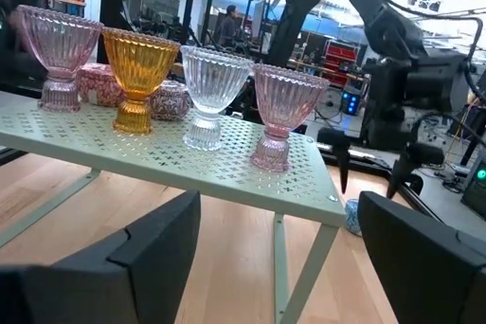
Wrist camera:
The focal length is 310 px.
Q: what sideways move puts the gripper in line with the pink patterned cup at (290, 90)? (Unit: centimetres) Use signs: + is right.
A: 2
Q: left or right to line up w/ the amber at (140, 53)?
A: left
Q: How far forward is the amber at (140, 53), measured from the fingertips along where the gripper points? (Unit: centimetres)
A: 18
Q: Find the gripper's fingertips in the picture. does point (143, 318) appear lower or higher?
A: lower
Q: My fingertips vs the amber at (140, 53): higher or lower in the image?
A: lower
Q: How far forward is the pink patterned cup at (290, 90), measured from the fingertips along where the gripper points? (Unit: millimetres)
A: 155
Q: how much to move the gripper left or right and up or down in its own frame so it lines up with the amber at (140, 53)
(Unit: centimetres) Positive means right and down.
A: [-11, -4]
